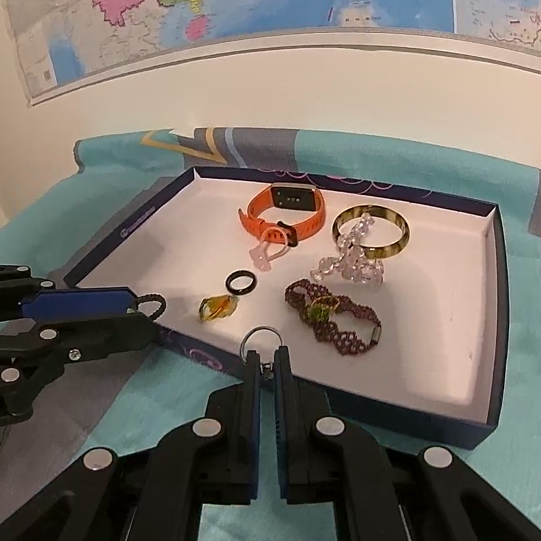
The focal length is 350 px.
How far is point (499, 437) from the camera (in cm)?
13.6
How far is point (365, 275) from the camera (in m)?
0.230
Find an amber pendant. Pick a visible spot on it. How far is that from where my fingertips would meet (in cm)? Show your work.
Where the fingertips would meet: at (266, 370), depth ≈ 12.9 cm
Amber pendant: at (220, 308), depth ≈ 22.6 cm
Ahead = object depth − fingertip depth = 22.6 − 12.9 = 9.7 cm
Right of the fingertips ≈ -3.0 cm
Down from the fingertips ≈ -1.4 cm
Total distance = √(ahead² + right² + down²) = √(9.7² + (-3.0)² + (-1.4)²) = 10.2 cm
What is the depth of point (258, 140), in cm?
37.1
